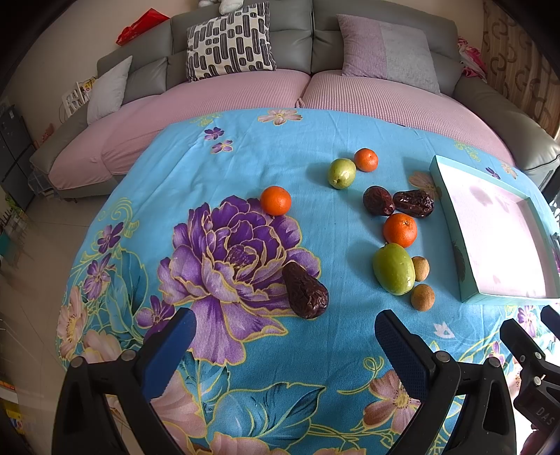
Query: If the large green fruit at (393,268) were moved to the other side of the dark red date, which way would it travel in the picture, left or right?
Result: Left
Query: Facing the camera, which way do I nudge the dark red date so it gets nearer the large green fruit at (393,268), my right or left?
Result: Left
